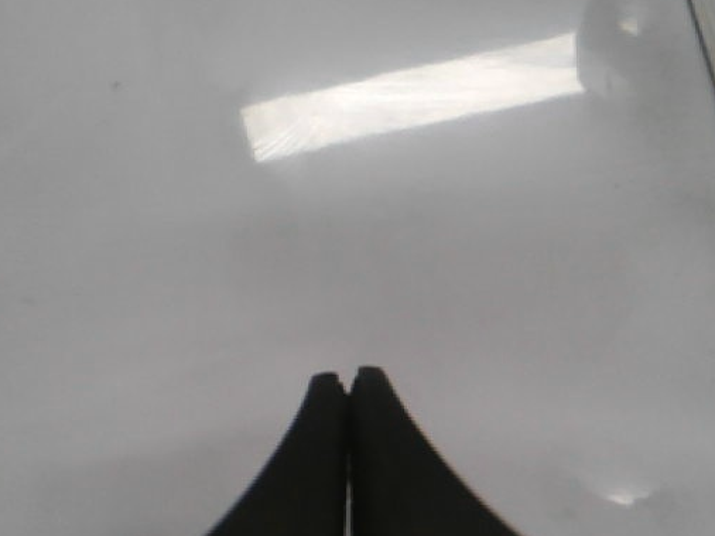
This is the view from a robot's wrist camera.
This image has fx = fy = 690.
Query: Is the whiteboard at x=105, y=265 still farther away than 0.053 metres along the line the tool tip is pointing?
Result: Yep.
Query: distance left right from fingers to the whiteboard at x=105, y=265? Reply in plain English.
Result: Seen from the wrist camera, the whiteboard at x=105, y=265 is offset from the fingertips by 6.9 centimetres left.
